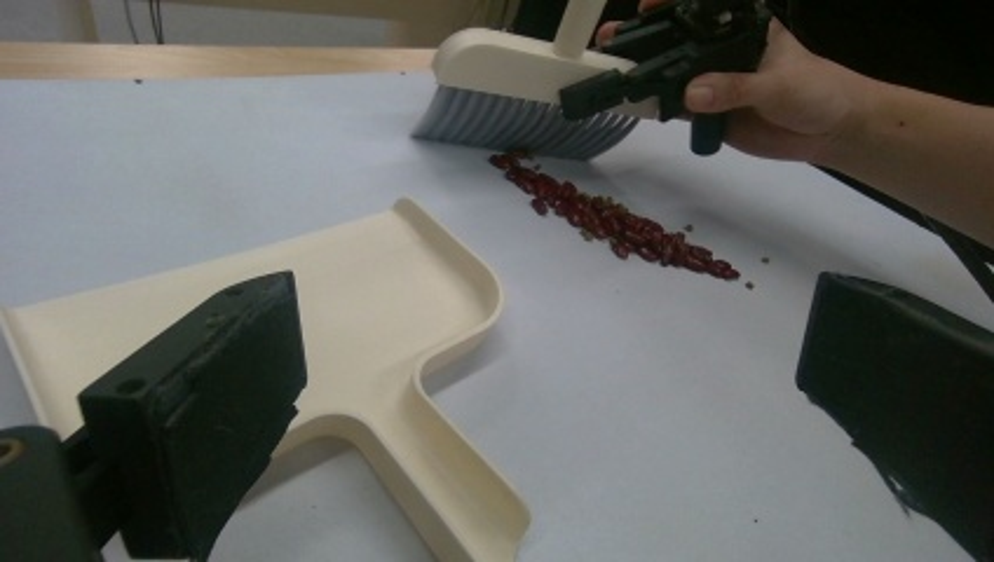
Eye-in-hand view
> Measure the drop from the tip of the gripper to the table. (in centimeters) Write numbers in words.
Ten centimetres.
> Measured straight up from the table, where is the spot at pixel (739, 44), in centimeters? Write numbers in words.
Twelve centimetres.
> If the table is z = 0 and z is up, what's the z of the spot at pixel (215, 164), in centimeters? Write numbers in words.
Zero centimetres.
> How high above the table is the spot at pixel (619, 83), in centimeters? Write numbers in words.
Eight centimetres.
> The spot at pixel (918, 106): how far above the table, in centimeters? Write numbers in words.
Twelve centimetres.
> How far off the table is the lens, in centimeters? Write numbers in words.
Seventeen centimetres.
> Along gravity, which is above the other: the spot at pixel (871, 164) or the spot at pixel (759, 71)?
The spot at pixel (759, 71).
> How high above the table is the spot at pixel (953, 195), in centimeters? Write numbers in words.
Nine centimetres.
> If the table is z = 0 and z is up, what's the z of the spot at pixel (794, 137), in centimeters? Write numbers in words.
Eight centimetres.
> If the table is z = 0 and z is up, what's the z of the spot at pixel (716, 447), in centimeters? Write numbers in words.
Zero centimetres.
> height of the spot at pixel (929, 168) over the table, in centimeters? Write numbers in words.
Ten centimetres.
